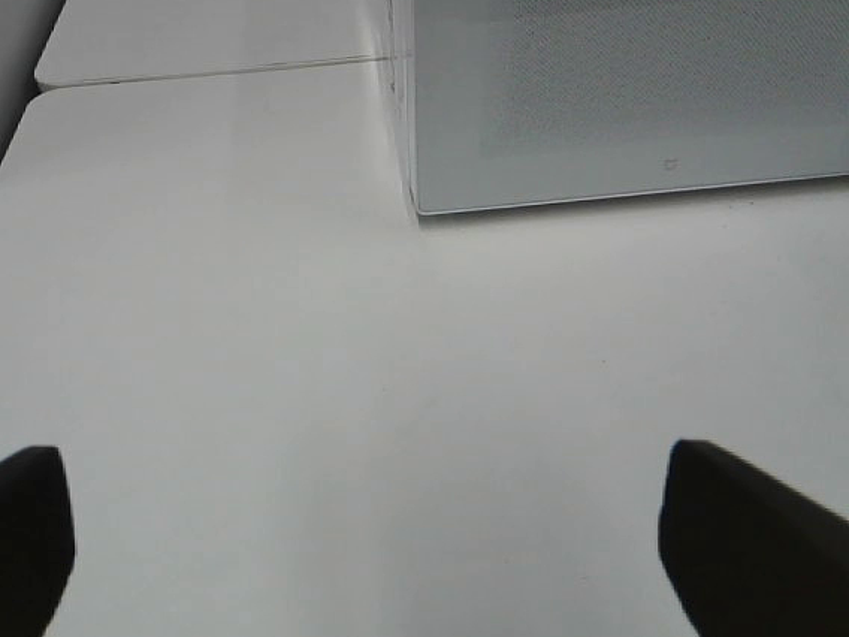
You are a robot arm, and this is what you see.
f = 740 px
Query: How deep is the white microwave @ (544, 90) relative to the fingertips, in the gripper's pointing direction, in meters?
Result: 0.353 m.
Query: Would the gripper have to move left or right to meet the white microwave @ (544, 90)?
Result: Right.
